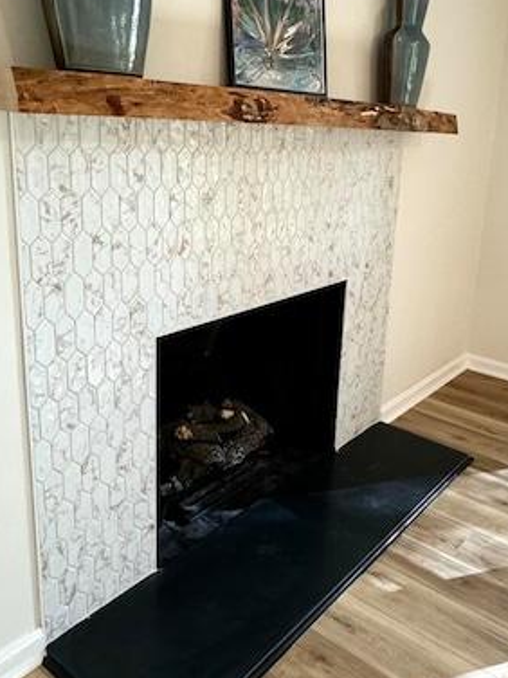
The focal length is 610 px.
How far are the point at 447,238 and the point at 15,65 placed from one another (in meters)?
2.25

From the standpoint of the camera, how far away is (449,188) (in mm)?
2820

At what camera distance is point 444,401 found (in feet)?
10.1

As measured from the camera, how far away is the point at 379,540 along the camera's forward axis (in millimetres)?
2049

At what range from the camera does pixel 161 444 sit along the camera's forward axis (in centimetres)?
198

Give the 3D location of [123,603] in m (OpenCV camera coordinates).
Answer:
(-0.34, 0.71, 1.82)

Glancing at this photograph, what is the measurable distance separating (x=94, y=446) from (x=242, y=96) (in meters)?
0.94

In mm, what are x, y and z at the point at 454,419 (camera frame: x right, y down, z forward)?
(974, 365, 2881)

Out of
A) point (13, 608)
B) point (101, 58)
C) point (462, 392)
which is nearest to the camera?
point (101, 58)

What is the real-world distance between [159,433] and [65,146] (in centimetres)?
86

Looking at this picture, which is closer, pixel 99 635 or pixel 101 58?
pixel 101 58

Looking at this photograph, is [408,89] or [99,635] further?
[408,89]

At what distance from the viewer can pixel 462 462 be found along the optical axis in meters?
2.48

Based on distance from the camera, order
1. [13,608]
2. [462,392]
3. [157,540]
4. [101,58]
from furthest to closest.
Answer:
[462,392] → [157,540] → [13,608] → [101,58]

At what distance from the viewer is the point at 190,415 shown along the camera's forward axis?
223cm

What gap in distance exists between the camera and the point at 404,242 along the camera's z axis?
8.50 ft

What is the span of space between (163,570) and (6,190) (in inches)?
47.1

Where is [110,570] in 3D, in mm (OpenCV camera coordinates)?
(-369, 609, 1786)

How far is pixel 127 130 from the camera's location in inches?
56.2

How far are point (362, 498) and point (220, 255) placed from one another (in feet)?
3.53

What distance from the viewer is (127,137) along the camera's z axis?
143cm

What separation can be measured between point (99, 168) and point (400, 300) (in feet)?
5.43
